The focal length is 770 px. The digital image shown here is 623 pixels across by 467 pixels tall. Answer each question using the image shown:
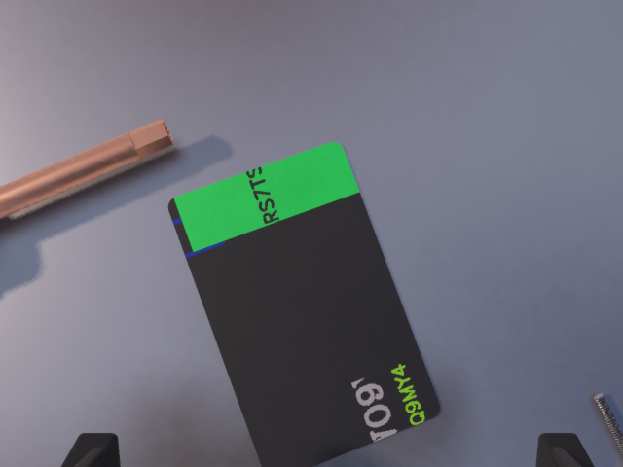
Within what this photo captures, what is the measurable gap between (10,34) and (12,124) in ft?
0.086

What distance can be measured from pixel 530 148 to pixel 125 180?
0.396ft

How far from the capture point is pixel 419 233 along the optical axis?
22.7 centimetres

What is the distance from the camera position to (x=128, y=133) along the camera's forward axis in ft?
0.691

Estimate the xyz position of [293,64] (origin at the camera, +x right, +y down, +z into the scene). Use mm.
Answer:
(-5, -50, 229)

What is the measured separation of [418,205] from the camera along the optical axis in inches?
8.96

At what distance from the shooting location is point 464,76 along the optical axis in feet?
0.761

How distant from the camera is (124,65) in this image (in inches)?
8.91

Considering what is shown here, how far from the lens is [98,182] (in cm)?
22.3

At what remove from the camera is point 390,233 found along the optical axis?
226mm

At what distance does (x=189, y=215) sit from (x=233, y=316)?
32 millimetres

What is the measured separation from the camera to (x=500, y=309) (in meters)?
0.226

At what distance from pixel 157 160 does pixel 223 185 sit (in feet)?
0.067

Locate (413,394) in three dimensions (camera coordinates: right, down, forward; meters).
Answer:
(0.030, 0.047, 0.222)
